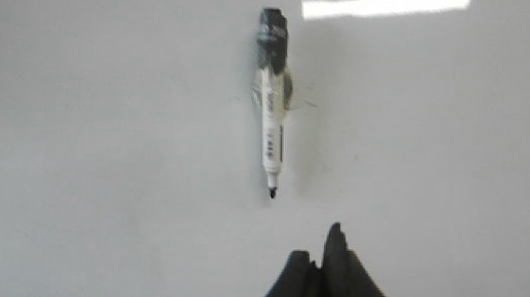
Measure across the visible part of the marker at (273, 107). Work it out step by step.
Actual size ≈ 14.0 cm
Edge pixels: (273, 8), (273, 198)
Size in the image = 198 - 8 = 190 px
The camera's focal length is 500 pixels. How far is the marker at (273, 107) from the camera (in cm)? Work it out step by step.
Distance = focal length × actual size / size in the image = 500 × 14.0 / 190 = 36.8 cm
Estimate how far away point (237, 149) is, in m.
0.394
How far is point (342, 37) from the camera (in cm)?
38.0
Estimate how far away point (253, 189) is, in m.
0.403
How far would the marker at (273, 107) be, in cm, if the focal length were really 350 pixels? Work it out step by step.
Distance = focal length × actual size / size in the image = 350 × 14.0 / 190 = 25.8 cm
